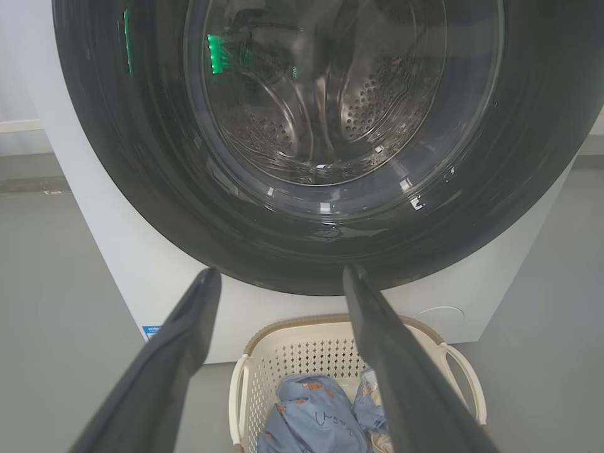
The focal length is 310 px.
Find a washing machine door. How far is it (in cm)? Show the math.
Pixel: (140, 201)
Edges: (92, 147), (579, 147)
Apparent span = 579 - 92 = 487 px
True span ≈ 46.0 cm
Distance from the camera = focal length · true span / apparent span = 310 · 46.0 / 487 = 29.3 cm
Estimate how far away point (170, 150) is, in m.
0.308
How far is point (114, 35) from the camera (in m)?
0.243
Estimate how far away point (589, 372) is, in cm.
51.0
